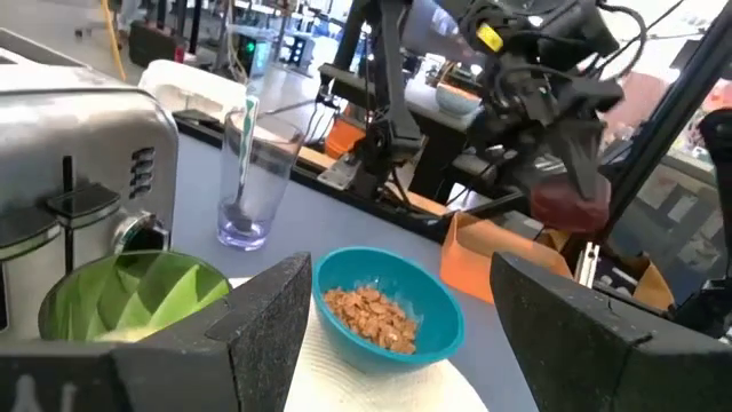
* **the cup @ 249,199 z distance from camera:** 16.7 in
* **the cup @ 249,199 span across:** 2.8 in
